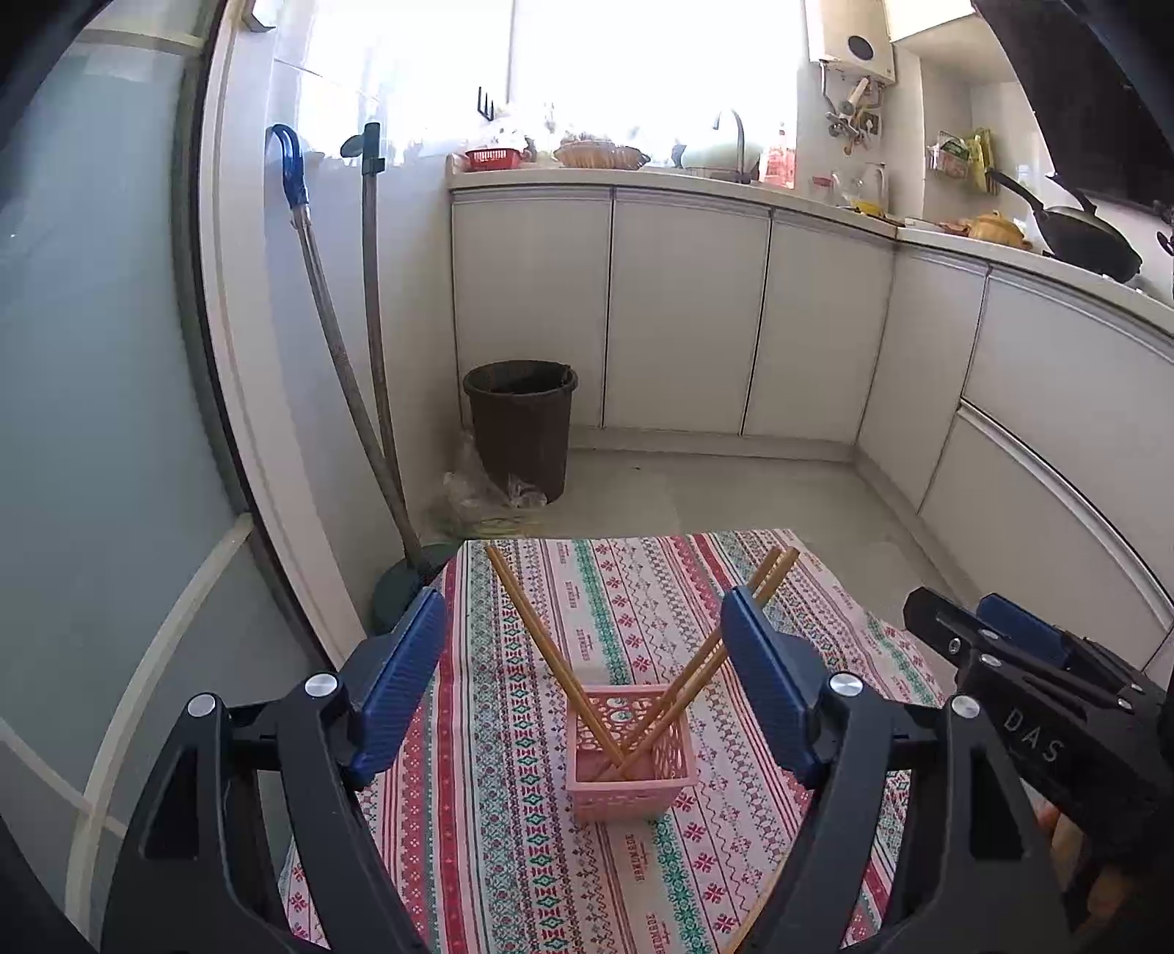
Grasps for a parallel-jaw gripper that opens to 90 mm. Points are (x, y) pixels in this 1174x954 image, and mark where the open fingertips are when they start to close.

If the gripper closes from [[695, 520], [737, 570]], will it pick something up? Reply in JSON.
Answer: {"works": false, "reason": "misses"}

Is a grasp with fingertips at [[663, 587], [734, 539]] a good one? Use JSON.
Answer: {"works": false, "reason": "misses"}

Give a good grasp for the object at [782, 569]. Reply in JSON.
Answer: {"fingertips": [[743, 574], [790, 608]]}

